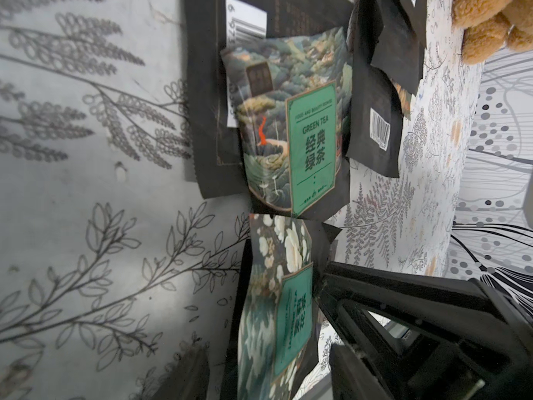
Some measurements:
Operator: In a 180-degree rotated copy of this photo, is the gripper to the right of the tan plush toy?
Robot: Yes.
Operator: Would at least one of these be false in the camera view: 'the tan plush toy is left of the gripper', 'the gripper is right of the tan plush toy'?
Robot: Yes.
